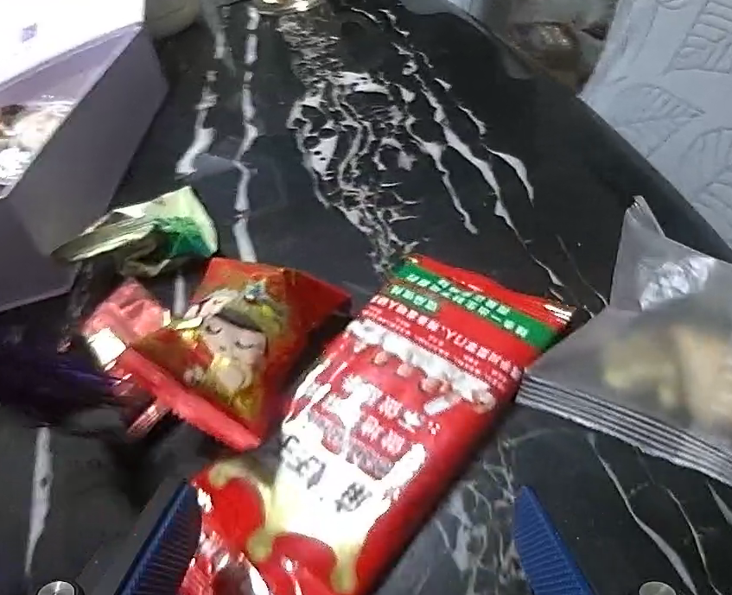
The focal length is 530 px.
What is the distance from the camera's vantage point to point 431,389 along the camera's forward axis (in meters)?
0.141

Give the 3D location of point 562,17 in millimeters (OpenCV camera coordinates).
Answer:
(756, -1100, 1768)

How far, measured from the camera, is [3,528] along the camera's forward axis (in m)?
0.140

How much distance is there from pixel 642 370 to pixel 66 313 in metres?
0.223

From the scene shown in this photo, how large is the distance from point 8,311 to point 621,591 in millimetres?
269

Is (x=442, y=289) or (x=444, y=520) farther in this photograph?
(x=442, y=289)

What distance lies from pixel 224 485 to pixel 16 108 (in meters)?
0.320

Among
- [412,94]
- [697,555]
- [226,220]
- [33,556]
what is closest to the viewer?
[697,555]

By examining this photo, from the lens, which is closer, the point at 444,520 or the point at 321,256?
the point at 444,520

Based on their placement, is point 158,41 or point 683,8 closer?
point 683,8

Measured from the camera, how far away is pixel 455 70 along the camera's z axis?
297 millimetres

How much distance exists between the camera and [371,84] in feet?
0.980

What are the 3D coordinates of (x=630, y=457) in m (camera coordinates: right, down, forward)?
(0.071, 0.042, 0.126)

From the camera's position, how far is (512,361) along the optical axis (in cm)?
14.4

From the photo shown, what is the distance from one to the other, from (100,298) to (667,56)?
19.62 inches

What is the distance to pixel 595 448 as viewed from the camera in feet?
0.427

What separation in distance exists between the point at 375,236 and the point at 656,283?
0.110 m

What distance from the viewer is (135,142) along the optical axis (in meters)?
0.304

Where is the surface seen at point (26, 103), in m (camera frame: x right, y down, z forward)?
(-0.273, -0.165, 0.350)

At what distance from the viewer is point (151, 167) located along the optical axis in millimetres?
281

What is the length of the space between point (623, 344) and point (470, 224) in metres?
0.082

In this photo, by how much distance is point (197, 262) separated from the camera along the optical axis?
0.695 feet

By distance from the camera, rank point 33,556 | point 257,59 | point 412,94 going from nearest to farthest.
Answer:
point 33,556 < point 412,94 < point 257,59
